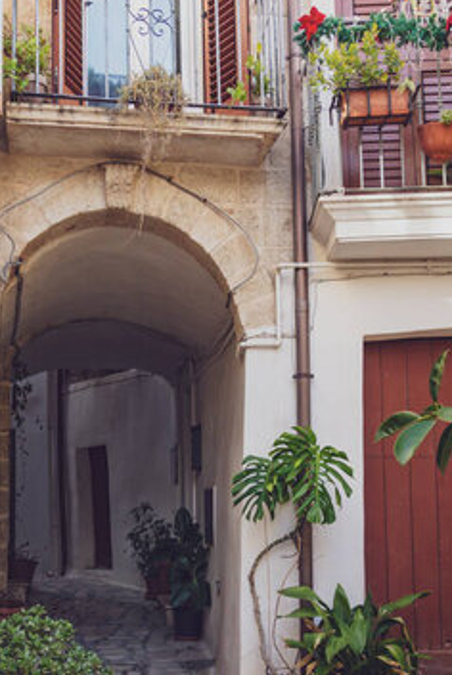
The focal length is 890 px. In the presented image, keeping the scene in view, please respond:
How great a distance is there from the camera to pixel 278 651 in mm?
5244

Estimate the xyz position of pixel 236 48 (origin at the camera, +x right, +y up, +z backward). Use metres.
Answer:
(0.07, 1.95, -6.14)

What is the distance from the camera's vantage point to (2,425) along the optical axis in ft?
26.9

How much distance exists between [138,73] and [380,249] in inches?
76.5

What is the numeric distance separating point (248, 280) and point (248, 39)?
1.70 metres

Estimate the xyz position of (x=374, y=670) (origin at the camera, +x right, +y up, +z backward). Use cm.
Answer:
(83, -187, -491)

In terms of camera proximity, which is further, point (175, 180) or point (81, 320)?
point (81, 320)

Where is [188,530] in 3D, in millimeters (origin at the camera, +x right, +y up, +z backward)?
(-361, -1873, -8471)

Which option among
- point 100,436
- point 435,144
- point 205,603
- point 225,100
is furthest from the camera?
point 100,436

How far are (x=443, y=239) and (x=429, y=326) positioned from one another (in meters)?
0.57

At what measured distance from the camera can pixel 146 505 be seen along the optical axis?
460 inches

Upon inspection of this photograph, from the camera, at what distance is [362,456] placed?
5604 millimetres

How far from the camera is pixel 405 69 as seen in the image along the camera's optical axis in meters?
5.97

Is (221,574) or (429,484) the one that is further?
(221,574)

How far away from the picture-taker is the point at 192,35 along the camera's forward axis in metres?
6.48

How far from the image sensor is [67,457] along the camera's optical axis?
51.7 ft

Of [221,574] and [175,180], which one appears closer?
[175,180]

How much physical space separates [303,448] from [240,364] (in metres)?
0.93

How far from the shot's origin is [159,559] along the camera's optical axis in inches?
384

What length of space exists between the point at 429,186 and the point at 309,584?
8.30ft

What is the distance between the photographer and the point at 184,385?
9.71 meters

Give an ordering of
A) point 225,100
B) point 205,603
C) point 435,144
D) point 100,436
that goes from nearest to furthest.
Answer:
point 435,144 → point 225,100 → point 205,603 → point 100,436

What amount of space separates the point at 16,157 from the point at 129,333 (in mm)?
4028
